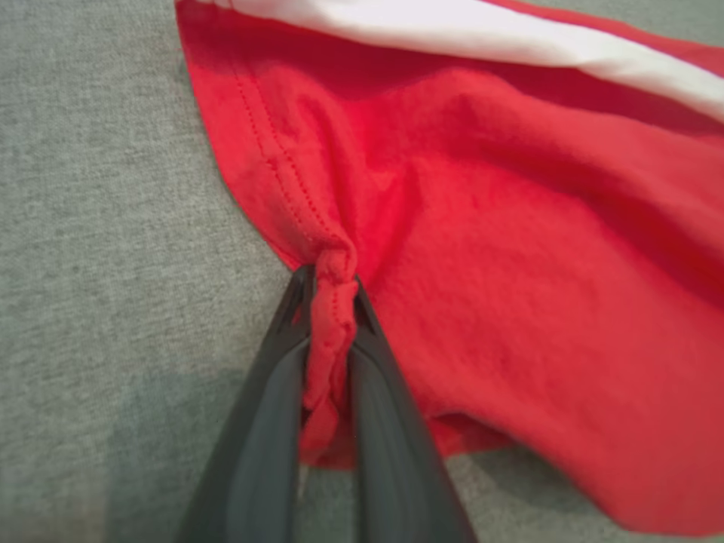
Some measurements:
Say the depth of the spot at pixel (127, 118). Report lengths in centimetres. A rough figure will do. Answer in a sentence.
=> In this image, the depth of the spot at pixel (127, 118) is roughly 9 cm.
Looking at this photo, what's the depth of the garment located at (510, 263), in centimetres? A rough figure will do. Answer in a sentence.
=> Looking through the camera, the garment located at (510, 263) is about 11 cm away.
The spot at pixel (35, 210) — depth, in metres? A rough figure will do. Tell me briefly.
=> The depth of the spot at pixel (35, 210) is 0.08 m.
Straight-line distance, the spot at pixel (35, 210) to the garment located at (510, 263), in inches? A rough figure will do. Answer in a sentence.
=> The Euclidean distance from the spot at pixel (35, 210) to the garment located at (510, 263) measures 5 in.
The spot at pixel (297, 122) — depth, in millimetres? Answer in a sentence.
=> The z-distance from the camera to the spot at pixel (297, 122) is 99 mm.
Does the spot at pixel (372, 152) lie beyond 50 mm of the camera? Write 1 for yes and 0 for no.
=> 1
